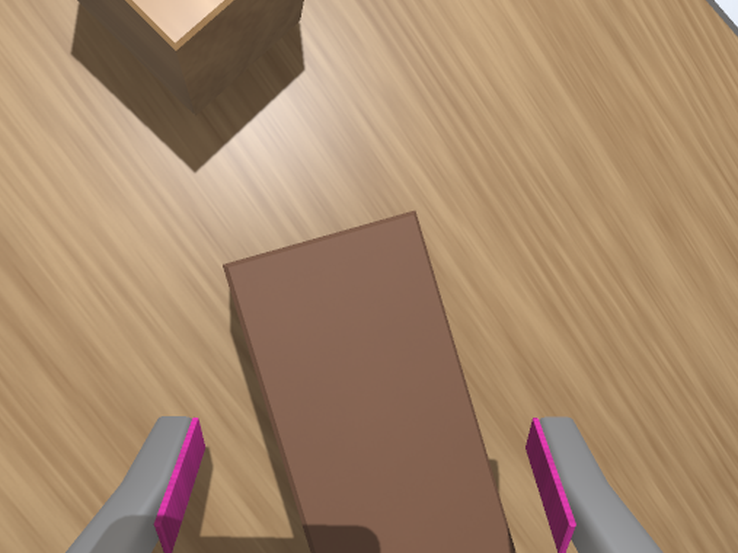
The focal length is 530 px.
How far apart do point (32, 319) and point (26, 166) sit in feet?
0.148

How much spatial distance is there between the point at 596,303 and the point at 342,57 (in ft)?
0.415

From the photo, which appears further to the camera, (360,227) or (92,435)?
(92,435)

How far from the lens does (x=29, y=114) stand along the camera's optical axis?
0.156 meters

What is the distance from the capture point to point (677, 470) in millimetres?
201

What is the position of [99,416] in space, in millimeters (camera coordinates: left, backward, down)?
(80, -158, 42)

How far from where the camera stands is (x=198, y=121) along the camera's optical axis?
0.548 ft

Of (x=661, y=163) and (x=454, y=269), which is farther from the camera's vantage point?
(x=661, y=163)

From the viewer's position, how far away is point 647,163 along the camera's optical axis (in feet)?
0.666

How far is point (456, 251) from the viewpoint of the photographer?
18.4cm

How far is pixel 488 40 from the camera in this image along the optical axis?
7.48 inches

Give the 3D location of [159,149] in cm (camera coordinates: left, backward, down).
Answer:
(6.5, -16.4, -3.9)

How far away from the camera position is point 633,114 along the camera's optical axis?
0.202 metres

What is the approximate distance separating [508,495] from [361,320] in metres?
0.099

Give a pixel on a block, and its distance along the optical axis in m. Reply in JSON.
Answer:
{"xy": [369, 395], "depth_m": 0.132}

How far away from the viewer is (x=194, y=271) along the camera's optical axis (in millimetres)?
165

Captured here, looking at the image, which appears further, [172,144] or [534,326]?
[534,326]

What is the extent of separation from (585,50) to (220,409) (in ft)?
0.601
